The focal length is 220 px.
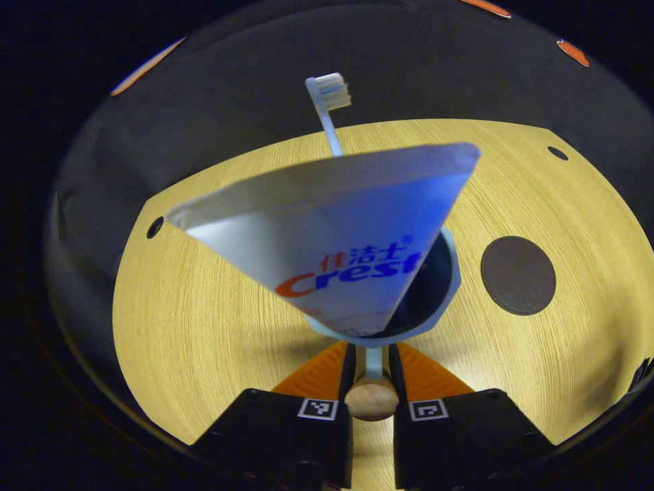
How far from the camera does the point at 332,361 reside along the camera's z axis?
105 mm

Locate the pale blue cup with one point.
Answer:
[450, 290]

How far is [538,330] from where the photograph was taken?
14.0cm

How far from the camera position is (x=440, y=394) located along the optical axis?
0.061 metres

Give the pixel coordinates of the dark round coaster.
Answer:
[518,275]

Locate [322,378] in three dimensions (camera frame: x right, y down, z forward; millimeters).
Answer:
(-5, 72, 87)

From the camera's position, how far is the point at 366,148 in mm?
332

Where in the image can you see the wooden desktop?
(204, 341)

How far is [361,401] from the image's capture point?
6.4 centimetres

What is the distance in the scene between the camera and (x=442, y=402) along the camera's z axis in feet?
0.177

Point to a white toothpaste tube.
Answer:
(340, 232)

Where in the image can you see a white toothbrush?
[330,92]

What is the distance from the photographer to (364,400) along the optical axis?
0.063 metres

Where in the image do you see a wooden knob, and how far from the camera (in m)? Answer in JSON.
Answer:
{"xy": [372, 401], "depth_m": 0.063}

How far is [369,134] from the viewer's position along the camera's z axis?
1.125 feet
